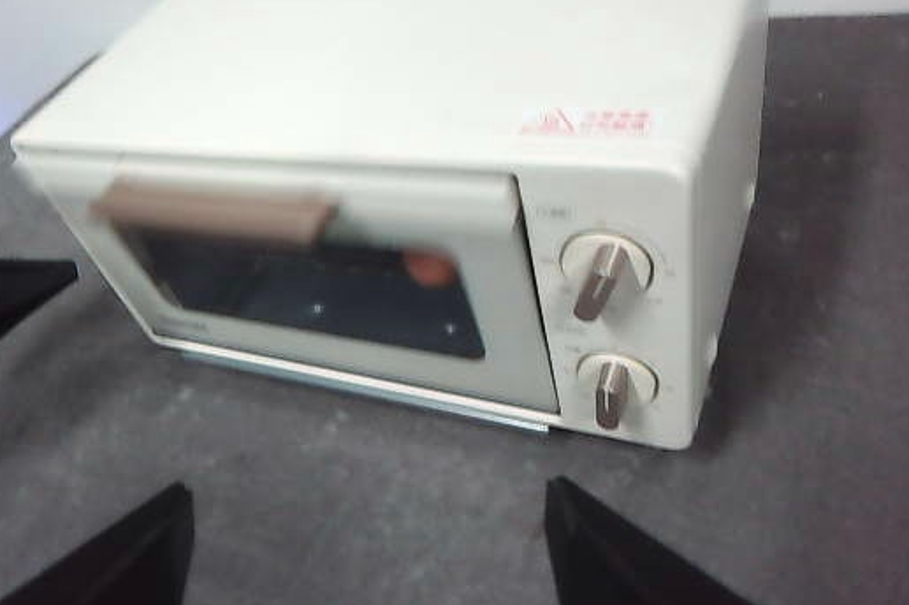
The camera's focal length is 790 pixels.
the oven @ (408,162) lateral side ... Right
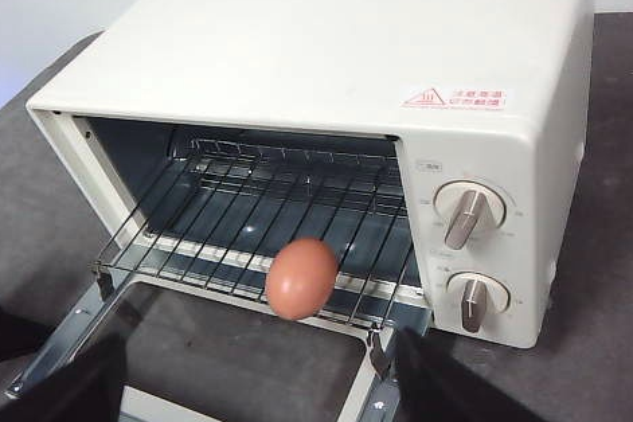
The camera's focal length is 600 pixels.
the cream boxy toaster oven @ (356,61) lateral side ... Right
